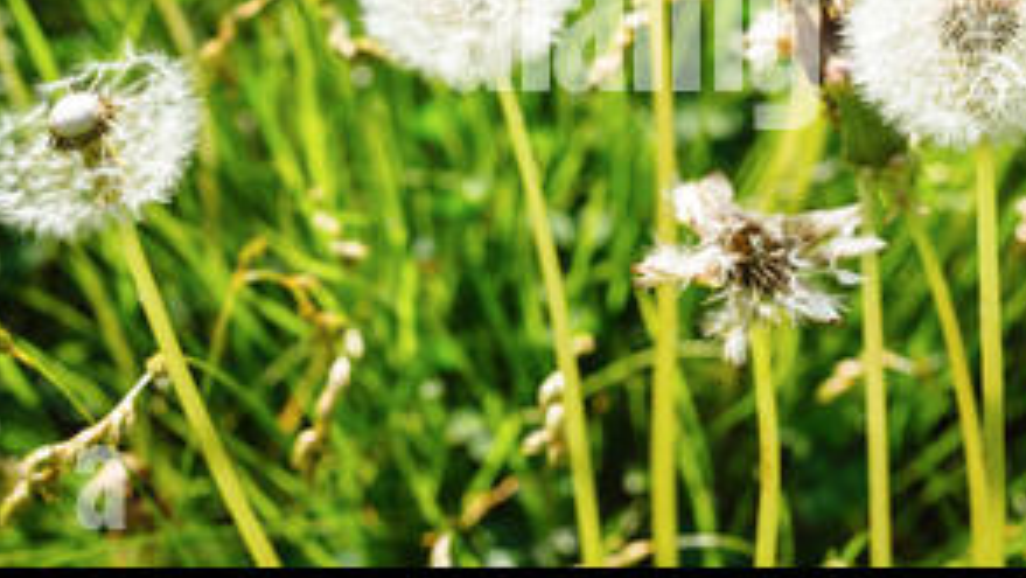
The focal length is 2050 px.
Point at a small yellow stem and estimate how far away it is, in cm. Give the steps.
Position in the image: (558, 334)
Opposite edges: (509, 89), (600, 565)
Apparent span = √((600 - 509)² + (565 - 89)²) = 485 px
Real span ≈ 9.2 cm
Depth = focal length · real span / apparent span = 2050 · 9.2 / 485 = 38.9 cm
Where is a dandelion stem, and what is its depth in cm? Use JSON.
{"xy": [660, 159], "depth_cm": 38.5}
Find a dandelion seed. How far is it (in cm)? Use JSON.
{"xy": [978, 26], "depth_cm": 35.0}
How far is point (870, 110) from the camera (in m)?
0.350
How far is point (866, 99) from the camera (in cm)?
34.7
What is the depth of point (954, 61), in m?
0.347
